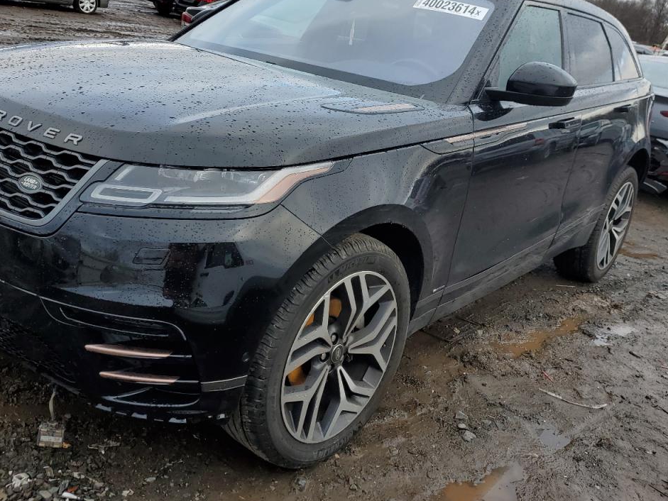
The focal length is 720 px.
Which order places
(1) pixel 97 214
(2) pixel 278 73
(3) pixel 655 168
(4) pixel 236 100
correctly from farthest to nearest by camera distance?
(3) pixel 655 168 → (2) pixel 278 73 → (4) pixel 236 100 → (1) pixel 97 214

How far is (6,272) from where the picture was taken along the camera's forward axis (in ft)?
6.91

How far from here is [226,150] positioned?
2.12m

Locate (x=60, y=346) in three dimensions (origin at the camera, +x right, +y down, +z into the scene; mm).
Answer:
(-803, 282, 2109)

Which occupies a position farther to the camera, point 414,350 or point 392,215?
point 414,350

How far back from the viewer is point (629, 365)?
409cm

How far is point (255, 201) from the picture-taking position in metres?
2.11

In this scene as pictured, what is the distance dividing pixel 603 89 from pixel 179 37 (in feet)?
8.13

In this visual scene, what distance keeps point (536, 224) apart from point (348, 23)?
4.59 ft

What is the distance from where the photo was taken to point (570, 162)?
390 cm

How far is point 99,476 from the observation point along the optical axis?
96.5 inches

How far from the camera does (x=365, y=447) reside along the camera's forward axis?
2906mm

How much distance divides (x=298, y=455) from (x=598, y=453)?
138cm

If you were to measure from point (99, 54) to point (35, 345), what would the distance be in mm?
1362

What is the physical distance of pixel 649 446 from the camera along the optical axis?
3.27 meters

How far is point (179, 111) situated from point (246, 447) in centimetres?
115

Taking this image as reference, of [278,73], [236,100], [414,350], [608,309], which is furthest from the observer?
[608,309]

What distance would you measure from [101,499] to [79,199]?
1.00m

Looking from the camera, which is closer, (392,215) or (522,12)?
(392,215)

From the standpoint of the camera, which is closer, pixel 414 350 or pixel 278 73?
pixel 278 73

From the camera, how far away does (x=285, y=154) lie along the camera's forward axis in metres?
2.19

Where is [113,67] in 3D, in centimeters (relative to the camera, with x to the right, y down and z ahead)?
(-85, -71, 273)

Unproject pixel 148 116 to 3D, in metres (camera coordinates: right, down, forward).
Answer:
(-0.57, -0.41, 2.20)
